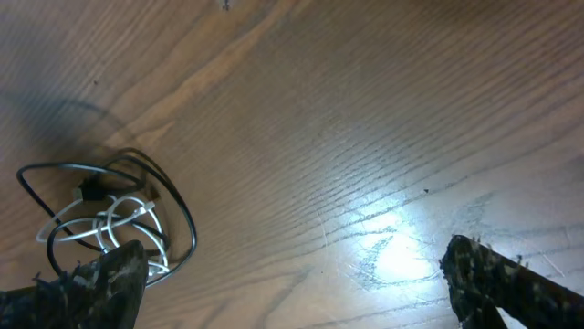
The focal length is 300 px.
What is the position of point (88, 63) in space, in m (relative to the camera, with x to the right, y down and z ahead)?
(-0.192, -0.095, 0.281)

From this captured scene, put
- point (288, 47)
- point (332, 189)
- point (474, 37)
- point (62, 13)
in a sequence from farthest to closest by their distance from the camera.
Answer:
point (62, 13)
point (332, 189)
point (288, 47)
point (474, 37)

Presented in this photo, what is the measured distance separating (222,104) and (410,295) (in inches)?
8.94

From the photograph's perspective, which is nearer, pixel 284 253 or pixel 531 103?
pixel 531 103

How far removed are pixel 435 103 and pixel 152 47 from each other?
0.232 meters

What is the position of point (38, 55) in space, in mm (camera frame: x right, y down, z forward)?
(-254, -109, 297)

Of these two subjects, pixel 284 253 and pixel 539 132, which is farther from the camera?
pixel 284 253

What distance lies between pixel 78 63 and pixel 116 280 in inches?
11.43

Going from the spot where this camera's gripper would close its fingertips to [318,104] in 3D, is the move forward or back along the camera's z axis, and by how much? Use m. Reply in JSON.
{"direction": "forward", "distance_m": 0.131}

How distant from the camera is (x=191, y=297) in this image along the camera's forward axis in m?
0.336

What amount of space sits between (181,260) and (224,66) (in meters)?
0.213

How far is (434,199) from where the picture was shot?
0.220m

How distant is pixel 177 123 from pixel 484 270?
0.837 ft

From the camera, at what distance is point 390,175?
0.737 ft

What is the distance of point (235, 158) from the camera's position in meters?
0.262

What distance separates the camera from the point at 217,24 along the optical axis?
0.756 feet

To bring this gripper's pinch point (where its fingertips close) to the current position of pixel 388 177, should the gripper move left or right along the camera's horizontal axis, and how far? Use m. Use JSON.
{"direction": "right", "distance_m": 0.076}

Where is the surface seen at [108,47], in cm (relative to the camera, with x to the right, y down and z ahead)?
(-16.6, -10.5, 26.9)

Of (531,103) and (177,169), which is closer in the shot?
(531,103)

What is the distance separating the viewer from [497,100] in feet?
0.620

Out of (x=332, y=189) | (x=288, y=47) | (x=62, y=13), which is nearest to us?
(x=288, y=47)

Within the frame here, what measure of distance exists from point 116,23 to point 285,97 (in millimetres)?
168

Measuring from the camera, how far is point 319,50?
214mm

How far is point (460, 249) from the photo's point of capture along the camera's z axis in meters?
0.087

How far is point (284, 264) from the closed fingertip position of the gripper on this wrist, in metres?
0.196

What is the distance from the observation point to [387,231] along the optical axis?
0.784ft

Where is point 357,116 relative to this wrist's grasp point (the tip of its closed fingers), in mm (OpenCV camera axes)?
(50, -69, 124)
